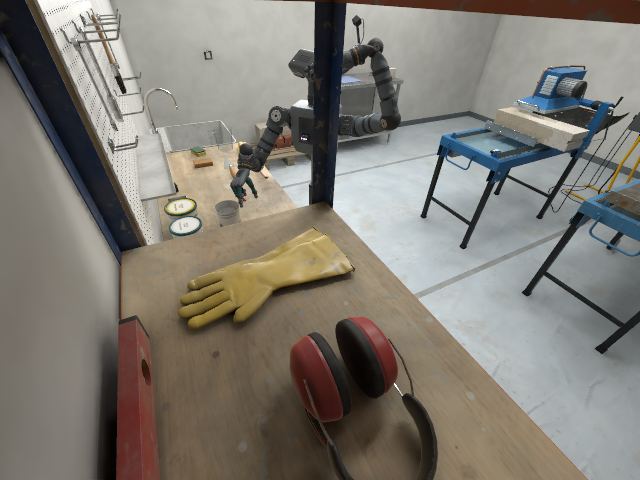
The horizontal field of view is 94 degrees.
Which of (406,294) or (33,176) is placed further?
(406,294)

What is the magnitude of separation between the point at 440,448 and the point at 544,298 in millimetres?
2541

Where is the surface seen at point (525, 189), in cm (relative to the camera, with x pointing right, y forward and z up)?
(250.9, 362.1, 61.7)

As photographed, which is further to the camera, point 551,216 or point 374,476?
point 551,216

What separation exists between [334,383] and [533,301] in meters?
2.557

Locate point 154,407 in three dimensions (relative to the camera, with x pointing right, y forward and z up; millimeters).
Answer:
(-199, 357, -202)

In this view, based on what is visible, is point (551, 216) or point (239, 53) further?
point (239, 53)

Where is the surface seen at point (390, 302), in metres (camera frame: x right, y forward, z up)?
(0.117, 0.493, -0.104)

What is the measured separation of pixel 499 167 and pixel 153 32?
354.0 cm

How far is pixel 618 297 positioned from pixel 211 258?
10.253 ft

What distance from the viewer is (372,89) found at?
457.0cm

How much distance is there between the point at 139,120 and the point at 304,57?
4.654ft

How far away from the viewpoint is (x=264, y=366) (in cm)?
40.3

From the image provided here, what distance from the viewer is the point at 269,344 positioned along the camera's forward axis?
1.405 ft

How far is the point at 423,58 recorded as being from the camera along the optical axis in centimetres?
465.9

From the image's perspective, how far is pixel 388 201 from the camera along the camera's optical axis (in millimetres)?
3318

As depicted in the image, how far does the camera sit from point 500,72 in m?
5.106

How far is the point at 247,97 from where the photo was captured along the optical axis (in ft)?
12.541

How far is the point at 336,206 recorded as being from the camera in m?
3.210

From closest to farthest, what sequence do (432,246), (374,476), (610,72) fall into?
(374,476) < (432,246) < (610,72)

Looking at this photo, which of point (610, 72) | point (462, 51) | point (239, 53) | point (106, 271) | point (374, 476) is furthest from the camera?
point (462, 51)

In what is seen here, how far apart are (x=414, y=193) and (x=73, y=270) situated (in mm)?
3463

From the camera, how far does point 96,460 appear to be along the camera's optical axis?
0.936 feet
